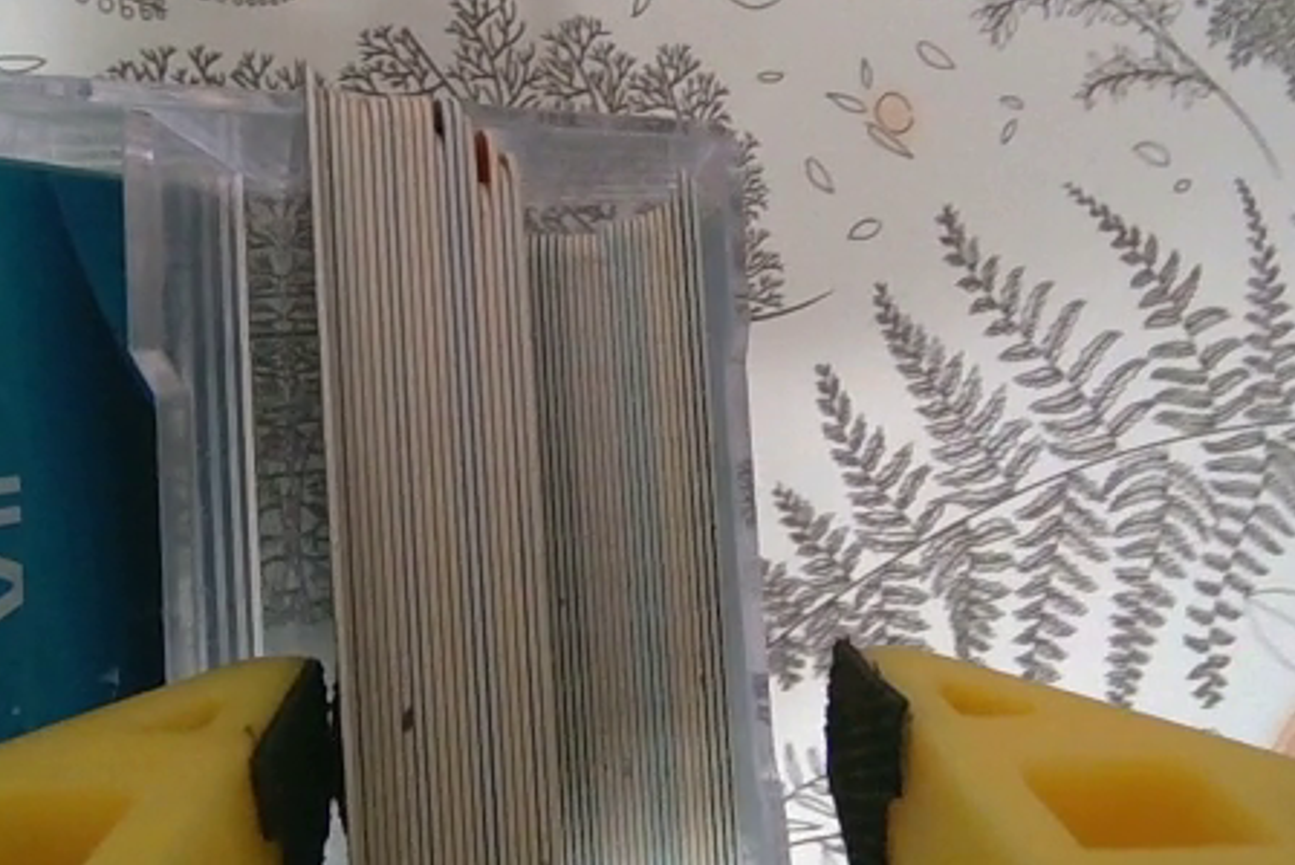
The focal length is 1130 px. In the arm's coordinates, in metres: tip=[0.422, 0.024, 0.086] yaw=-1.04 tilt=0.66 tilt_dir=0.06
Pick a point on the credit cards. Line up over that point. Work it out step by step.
Credit cards: at (533, 536)
Going straight down, the gripper lands at: (567, 694)
Gap right in the image ≈ -0.004 m
Gap up in the image ≈ 0.014 m
Image right, in the arm's axes = (cos(yaw), sin(yaw)) = (cos(-1.04), sin(-1.04)) = (0.506, -0.862)
Image up, in the arm's axes = (-sin(yaw), cos(yaw)) = (0.862, 0.506)
Move = gap right × image right + gap up × image up = -0.004 × (0.506, -0.862) + 0.014 × (0.862, 0.506) = (0.010, 0.011) m
Target = tip + move = (0.422, 0.024) + (0.010, 0.011) = (0.432, 0.035) m
Length of the move = √(0.010² + 0.011²) = 0.015 m
Already lined up (within 0.02 m)? 0.015 < 0.02, so yes
